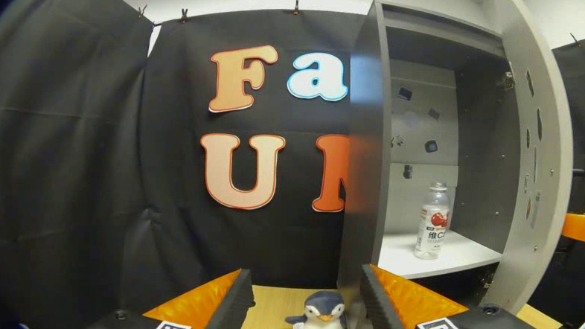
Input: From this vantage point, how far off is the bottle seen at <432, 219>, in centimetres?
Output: 44.2
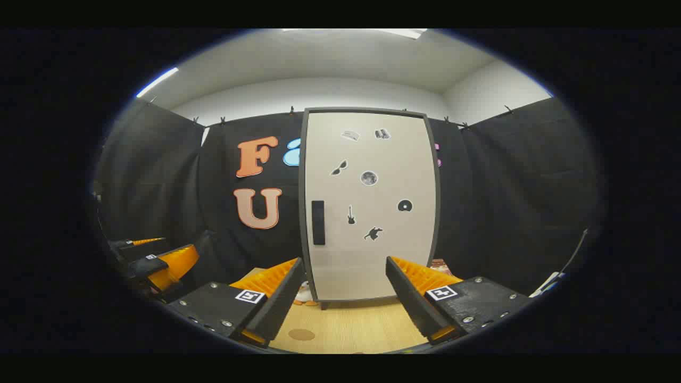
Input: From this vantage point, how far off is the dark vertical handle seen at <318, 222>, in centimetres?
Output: 45.2
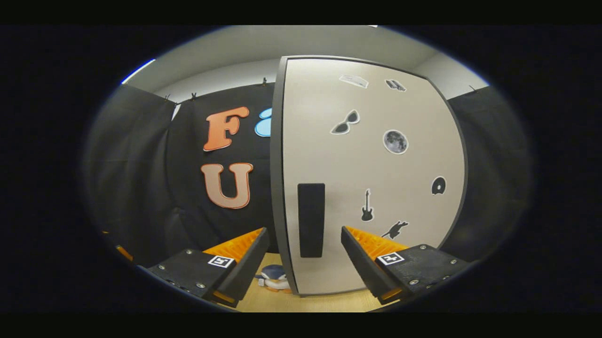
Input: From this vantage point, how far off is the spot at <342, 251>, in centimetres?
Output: 22.2
